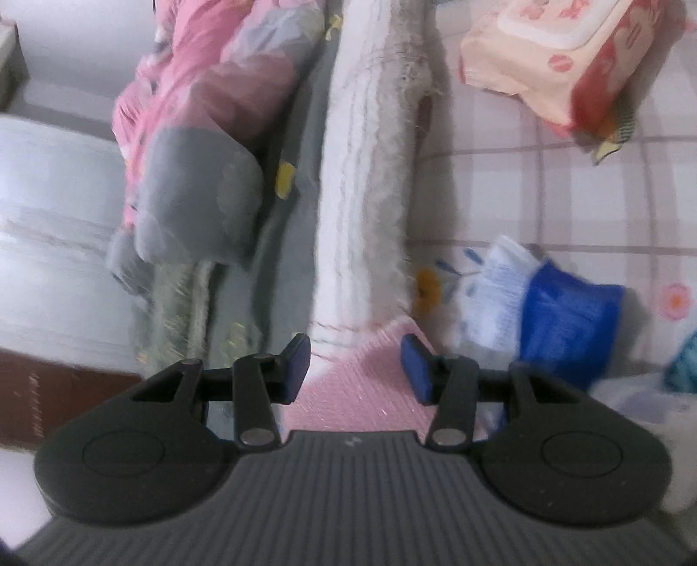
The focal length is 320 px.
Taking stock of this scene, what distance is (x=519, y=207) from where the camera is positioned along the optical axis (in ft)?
0.668

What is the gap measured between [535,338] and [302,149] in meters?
0.308

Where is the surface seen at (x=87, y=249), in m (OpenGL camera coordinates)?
(-2.159, 0.173, -1.981)

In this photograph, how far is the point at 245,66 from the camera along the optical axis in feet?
1.168

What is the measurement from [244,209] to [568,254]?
34.1 cm

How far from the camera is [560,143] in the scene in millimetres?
184

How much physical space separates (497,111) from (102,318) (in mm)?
2844

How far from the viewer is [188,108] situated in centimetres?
30.8

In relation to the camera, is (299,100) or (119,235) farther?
(119,235)

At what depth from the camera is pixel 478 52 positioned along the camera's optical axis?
0.190 metres

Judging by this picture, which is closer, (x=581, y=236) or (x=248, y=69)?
(x=581, y=236)

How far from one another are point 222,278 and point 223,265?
21 millimetres

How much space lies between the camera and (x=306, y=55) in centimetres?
38.2

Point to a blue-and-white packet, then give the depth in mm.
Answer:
[562, 320], 136 mm

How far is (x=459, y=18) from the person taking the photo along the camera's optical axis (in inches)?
10.10

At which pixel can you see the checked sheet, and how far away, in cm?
(523, 187), 20.3 cm

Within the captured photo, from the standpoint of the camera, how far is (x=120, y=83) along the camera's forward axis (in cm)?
224.3

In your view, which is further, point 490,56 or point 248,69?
point 248,69

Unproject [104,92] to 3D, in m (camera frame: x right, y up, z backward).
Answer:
(-2.664, 1.895, -2.304)
